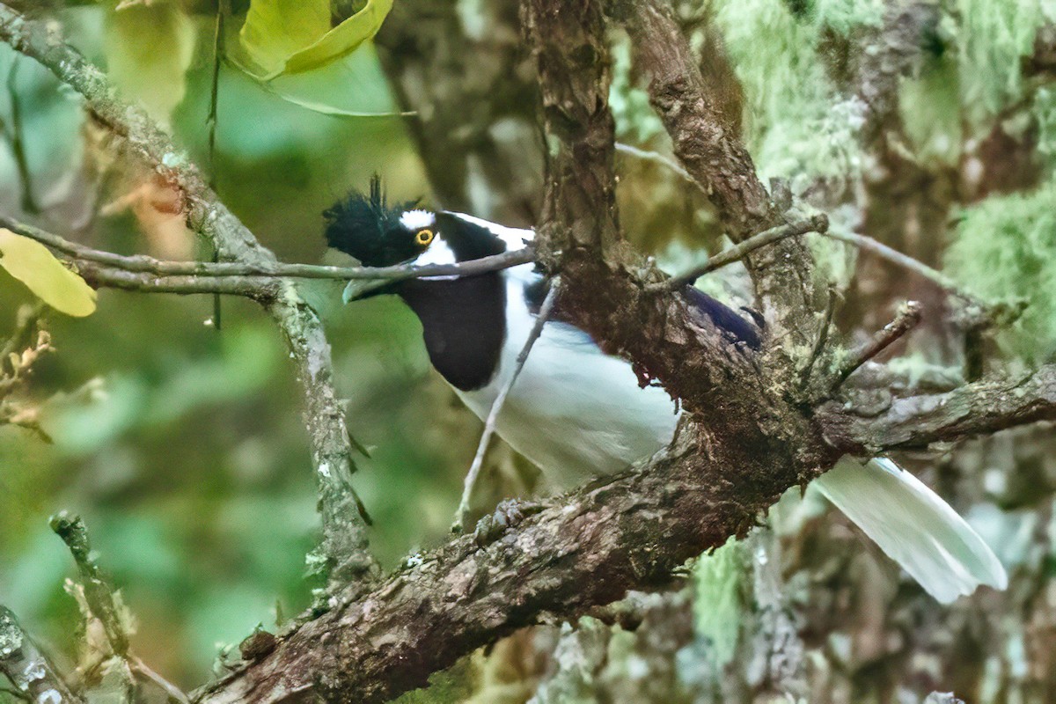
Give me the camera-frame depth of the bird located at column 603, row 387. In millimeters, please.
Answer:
The range from the camera to the bird located at column 603, row 387 is 652 millimeters.
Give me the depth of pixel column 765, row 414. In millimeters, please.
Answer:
The range from the camera to pixel column 765, row 414 is 530 millimeters.
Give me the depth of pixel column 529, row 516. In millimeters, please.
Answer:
The range from the camera to pixel column 529, row 516 is 591 millimeters.
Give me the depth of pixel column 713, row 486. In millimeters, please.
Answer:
The range from the camera to pixel column 713, row 486 is 556 millimeters.
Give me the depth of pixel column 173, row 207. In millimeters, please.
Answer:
The range from the camera to pixel column 173, row 207 is 648 millimeters.
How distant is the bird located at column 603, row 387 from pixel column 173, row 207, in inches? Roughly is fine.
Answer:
The bird located at column 603, row 387 lies at a distance from pixel column 173, row 207 of about 7 inches.
